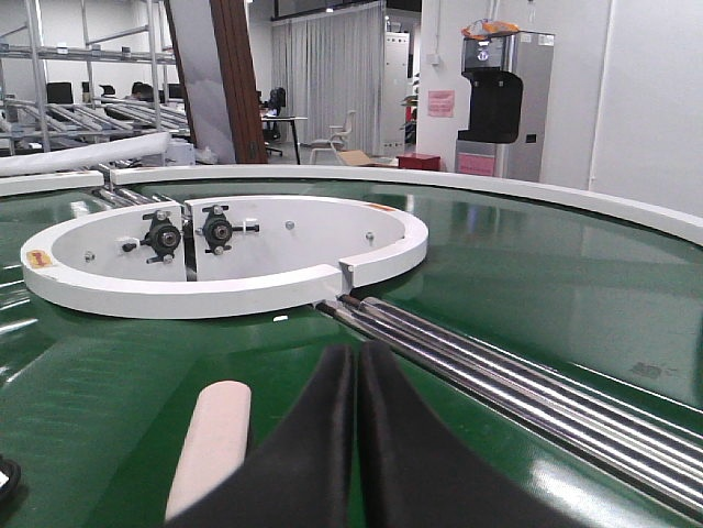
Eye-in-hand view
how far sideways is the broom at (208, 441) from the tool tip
left: 8.5 centimeters
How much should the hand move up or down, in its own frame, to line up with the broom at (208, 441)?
down: 15.9 centimeters
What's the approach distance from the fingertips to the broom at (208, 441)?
roughly 16.6 centimeters
